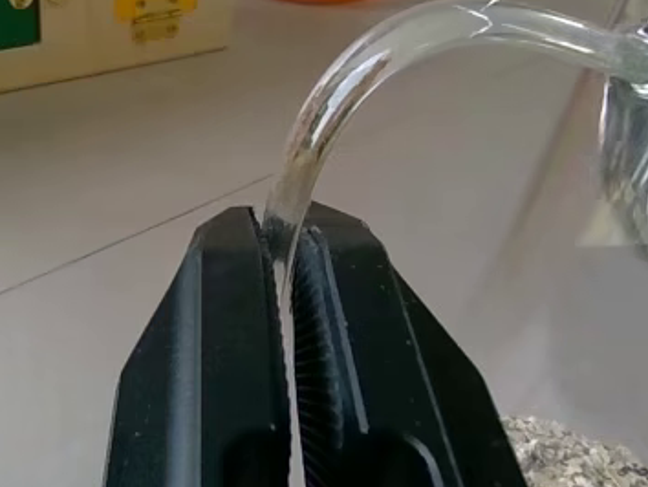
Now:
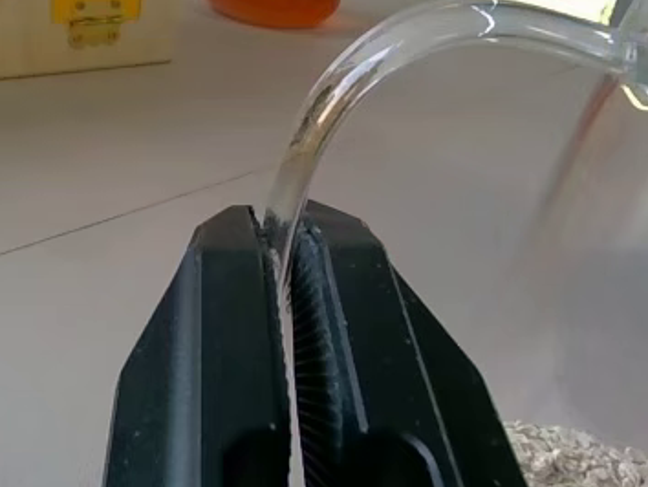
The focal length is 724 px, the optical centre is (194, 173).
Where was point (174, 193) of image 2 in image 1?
[252, 177]
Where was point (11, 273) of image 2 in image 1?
[118, 263]
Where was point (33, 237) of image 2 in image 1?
[131, 228]
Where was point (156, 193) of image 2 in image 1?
[235, 178]
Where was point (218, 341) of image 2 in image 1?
on the gripper
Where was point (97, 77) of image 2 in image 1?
[161, 70]
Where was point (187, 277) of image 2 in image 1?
on the gripper
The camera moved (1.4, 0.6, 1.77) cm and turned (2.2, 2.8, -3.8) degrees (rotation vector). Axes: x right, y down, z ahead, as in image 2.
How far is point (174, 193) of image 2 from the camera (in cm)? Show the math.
Same point in image 1: (252, 177)
Lens distortion: small
Without the rotation = (252, 177) rotated by (-2.2, -2.8, 3.8) degrees = (215, 207)
Parallax in x = 215 - 174 = 41 px
Pixels from centre = 215 - 194 = 21 px
Depth = (focal length × move right - pixels from centre × move ahead) / parallax = (724 × 1.4 - 21 × 1.77) / 41 = (1013.6 - 37.17) / 41 = 976.43 / 41 = 23.8 cm
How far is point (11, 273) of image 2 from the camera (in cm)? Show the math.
Same point in image 1: (118, 263)
Lens distortion: small
Without the rotation = (118, 263) rotated by (-2.2, -2.8, 3.8) degrees = (75, 286)
Parallax in x = 75 - 11 = 64 px
Pixels from centre = 75 - 194 = -119 px
Depth = (focal length × move right - pixels from centre × move ahead) / parallax = (724 × 1.4 - (-119) × 1.77) / 64 = (1013.6 - (-210.63)) / 64 = 1224.23 / 64 = 19.1 cm
